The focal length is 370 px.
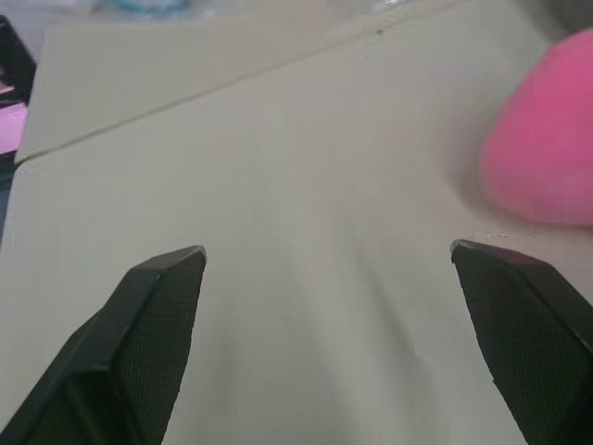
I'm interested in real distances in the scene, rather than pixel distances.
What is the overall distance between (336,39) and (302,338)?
10.51 inches

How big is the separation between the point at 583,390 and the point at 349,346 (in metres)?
0.12

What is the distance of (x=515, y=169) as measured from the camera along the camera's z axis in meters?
0.17

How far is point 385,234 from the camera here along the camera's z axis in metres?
0.20

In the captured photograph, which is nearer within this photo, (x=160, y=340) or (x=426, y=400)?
(x=160, y=340)

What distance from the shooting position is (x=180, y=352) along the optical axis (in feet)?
0.26

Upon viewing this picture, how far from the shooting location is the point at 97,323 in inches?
2.38

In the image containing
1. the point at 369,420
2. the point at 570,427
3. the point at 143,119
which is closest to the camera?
the point at 570,427

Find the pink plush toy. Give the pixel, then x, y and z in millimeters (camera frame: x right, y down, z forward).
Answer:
(547, 158), at (113, -28, 162)

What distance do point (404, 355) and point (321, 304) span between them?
4.4cm

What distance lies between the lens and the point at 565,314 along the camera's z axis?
6.1cm

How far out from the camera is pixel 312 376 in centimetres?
15.7

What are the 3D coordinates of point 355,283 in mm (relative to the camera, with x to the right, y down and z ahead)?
(29, 31, 184)

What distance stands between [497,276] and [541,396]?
0.02m

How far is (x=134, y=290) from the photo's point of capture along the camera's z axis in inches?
2.66

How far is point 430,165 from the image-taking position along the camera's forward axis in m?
0.22

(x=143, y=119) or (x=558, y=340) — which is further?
(x=143, y=119)

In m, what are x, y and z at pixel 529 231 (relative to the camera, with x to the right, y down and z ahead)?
(0.121, 0.005, 0.187)
